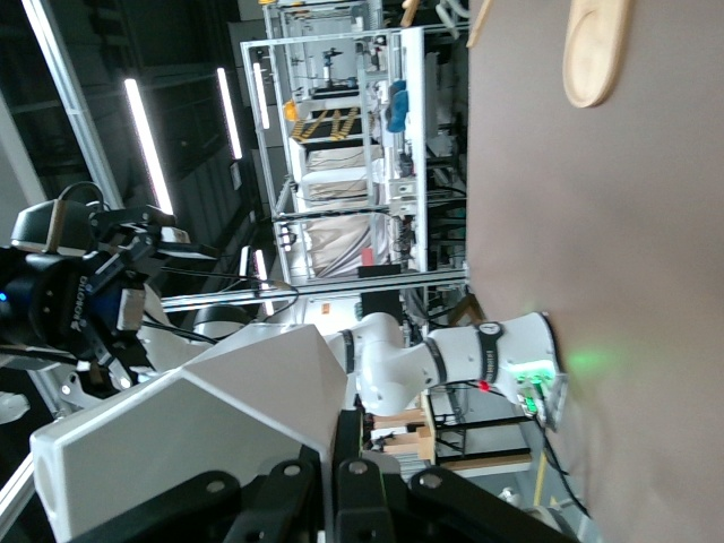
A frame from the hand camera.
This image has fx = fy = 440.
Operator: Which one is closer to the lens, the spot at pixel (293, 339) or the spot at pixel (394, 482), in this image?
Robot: spot at pixel (394, 482)
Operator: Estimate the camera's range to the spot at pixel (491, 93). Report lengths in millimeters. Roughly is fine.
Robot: 1147
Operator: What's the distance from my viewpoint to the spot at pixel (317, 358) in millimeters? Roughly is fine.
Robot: 179
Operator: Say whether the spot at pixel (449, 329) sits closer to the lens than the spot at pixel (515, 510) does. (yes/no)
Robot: No.
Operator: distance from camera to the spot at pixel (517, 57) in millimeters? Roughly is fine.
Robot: 937
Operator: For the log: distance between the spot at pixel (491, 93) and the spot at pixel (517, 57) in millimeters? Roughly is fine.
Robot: 210
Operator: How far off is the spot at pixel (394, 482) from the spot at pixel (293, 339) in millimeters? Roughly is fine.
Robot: 81
